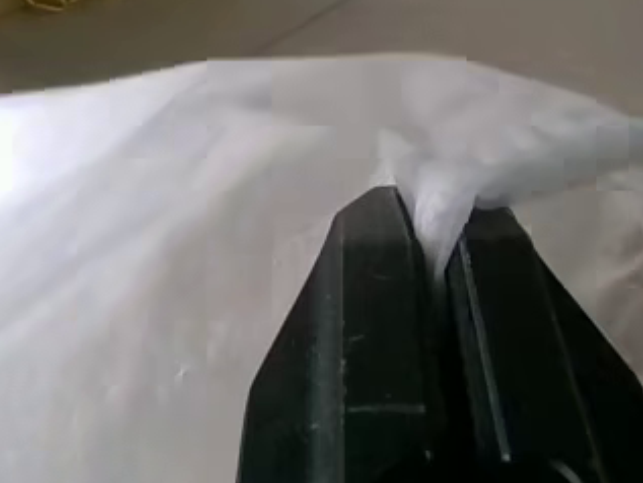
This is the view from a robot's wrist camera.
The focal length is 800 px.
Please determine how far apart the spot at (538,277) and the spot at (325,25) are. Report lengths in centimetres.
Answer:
38.5 centimetres
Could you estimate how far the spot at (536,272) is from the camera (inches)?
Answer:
2.9 inches
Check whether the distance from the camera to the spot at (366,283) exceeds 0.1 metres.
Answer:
no
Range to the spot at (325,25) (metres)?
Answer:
0.437 metres
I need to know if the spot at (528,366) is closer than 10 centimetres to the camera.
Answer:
yes
